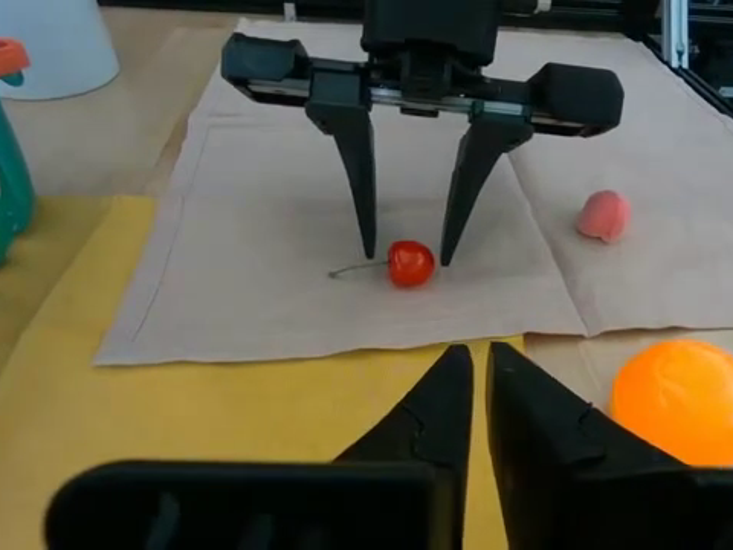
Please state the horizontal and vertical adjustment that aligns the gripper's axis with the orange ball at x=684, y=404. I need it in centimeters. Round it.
8cm to the right, 5cm down

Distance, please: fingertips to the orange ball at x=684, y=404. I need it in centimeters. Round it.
Approx. 11cm

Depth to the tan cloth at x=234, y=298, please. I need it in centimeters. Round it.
Approx. 25cm

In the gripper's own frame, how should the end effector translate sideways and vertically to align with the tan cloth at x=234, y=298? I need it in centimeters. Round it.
11cm to the left, 4cm down

